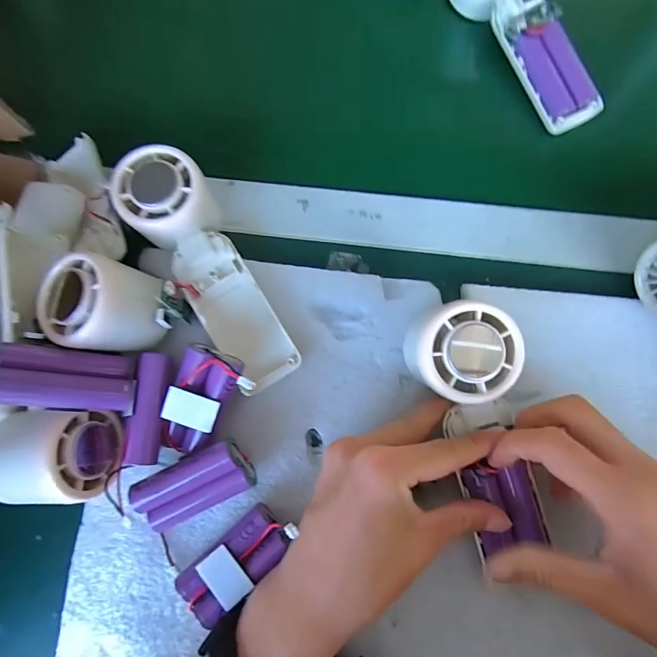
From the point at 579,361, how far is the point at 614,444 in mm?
89

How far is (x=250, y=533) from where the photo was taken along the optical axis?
0.25 meters

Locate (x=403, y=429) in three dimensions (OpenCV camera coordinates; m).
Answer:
(0.043, 0.059, 0.241)

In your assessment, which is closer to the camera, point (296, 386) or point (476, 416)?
point (476, 416)

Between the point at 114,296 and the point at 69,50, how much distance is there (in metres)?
0.34

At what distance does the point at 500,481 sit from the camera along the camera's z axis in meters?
0.24

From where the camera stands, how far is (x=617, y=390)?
26.9 cm

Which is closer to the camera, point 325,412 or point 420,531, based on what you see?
point 420,531

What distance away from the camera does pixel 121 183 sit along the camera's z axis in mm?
258

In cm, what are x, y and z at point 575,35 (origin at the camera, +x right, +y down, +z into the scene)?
(37.6, -44.4, 63.2)

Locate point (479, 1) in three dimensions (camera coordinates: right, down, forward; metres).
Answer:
(0.116, -0.252, 0.321)

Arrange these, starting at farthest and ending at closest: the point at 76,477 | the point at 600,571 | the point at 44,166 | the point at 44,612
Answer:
the point at 44,166 > the point at 44,612 > the point at 76,477 > the point at 600,571

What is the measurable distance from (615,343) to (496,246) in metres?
0.10

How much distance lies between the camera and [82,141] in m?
0.30

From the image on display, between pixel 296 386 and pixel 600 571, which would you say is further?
pixel 296 386

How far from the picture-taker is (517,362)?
0.736ft

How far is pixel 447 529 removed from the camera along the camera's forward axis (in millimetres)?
218

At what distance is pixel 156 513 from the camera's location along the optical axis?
0.25 metres

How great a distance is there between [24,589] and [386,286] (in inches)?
12.18

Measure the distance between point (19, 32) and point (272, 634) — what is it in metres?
0.53

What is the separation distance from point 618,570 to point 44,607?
1.063 feet

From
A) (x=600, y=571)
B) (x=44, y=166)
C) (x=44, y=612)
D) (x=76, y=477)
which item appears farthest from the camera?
(x=44, y=166)

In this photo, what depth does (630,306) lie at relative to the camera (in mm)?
274
